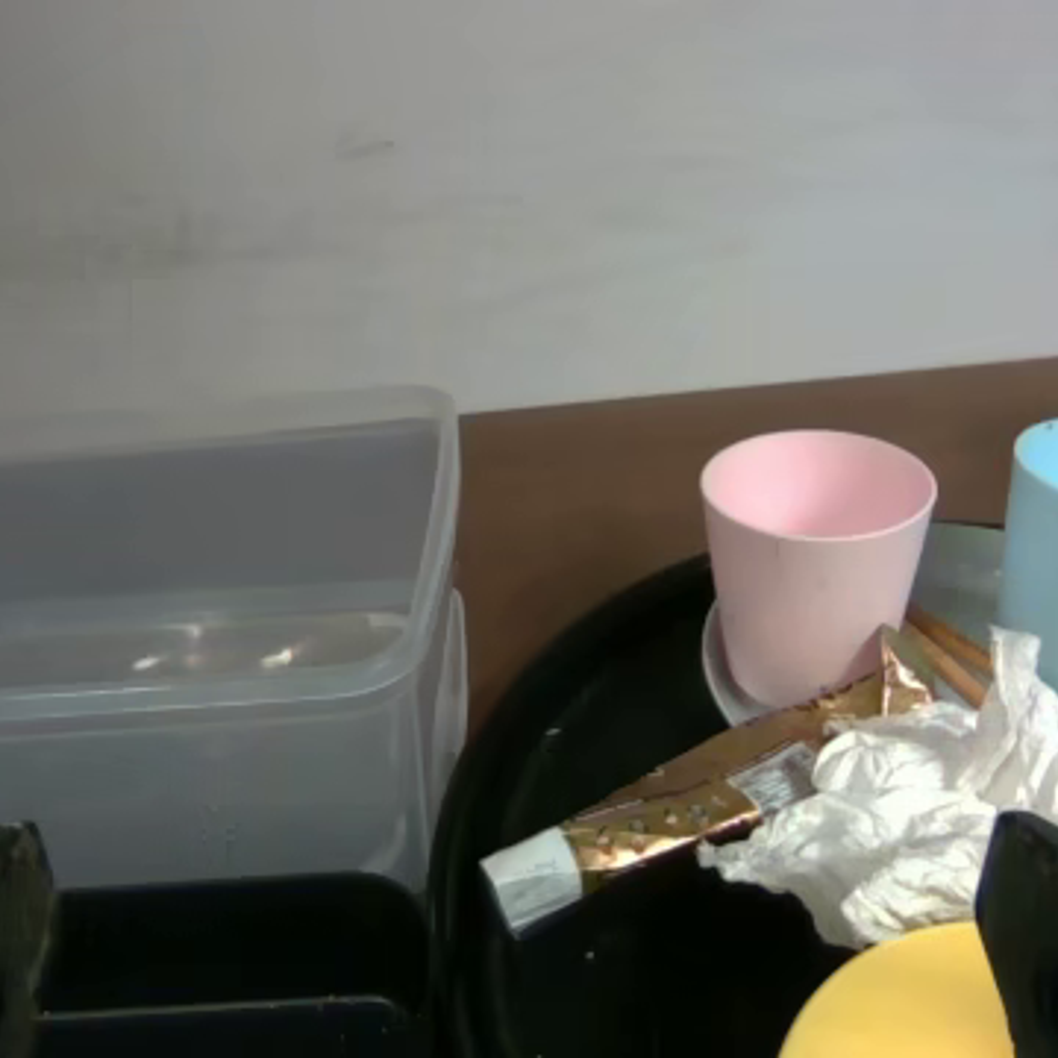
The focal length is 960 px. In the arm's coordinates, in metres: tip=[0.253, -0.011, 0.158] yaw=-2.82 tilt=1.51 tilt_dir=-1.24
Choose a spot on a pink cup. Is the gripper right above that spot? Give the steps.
Pink cup: pixel (815, 553)
Spot straight below the gripper: below the picture
Gap right in the picture ≈ 0.085 m
Gap up in the picture ≈ 0.192 m
Picture right, in the arm's axes = (cos(yaw), sin(yaw)) = (cos(-2.82), sin(-2.82)) = (-0.949, -0.316)
Picture up, in the arm's axes = (-sin(yaw), cos(yaw)) = (0.316, -0.949)
Move = gap right * picture right + gap up * picture up = 0.085 * (-0.949, -0.316) + 0.192 * (0.316, -0.949) = (-0.020, -0.209) m
New position = tip + move = (0.253, -0.011) + (-0.020, -0.209) = (0.233, -0.220) m
Length of the move = sqrt((-0.020)^2 + (-0.209)^2) = 0.210 m
Lined up (within 0.02 m)? 0.210 >= 0.02, so no
